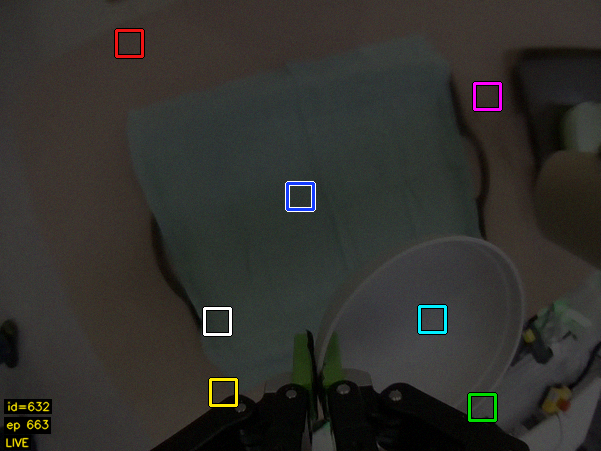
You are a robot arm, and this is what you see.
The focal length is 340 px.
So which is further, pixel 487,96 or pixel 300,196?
pixel 487,96
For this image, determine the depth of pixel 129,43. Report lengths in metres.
approx. 0.319 meters
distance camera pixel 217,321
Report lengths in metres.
approx. 0.389 meters
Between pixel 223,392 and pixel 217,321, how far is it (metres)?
approx. 0.124 meters
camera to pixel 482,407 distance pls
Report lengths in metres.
approx. 0.782 meters
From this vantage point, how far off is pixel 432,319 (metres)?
approx. 0.171 meters
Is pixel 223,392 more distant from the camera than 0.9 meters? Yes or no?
no
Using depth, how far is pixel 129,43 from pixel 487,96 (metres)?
approx. 0.512 meters
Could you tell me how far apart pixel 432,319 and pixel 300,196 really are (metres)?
approx. 0.243 meters
